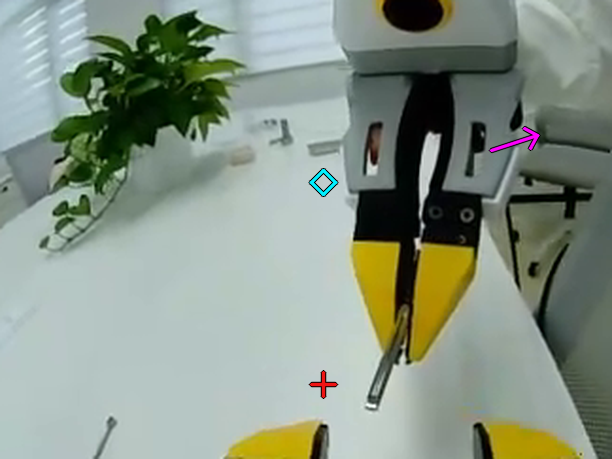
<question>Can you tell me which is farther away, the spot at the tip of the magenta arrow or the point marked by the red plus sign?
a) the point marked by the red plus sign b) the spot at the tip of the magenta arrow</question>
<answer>b</answer>
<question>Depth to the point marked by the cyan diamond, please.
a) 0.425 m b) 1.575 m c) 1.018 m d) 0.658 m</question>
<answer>d</answer>
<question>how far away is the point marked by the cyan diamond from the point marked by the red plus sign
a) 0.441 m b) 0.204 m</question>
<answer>a</answer>
